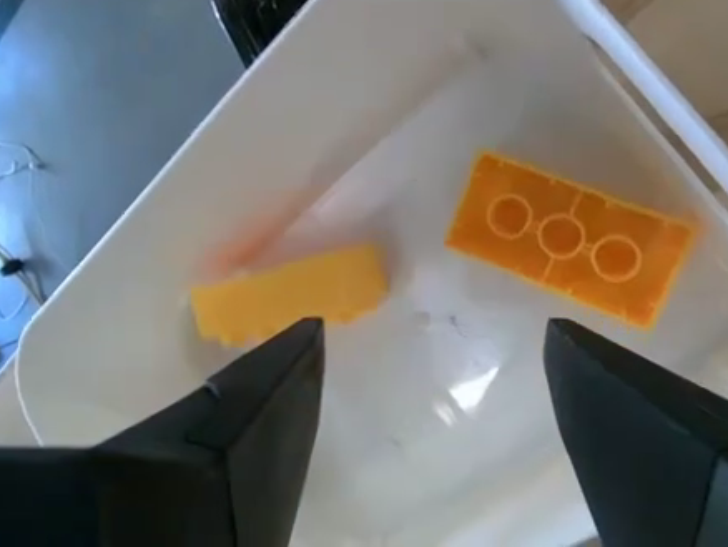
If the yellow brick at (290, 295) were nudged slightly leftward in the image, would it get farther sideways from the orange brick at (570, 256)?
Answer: yes
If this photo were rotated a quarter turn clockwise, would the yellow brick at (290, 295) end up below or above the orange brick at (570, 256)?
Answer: above
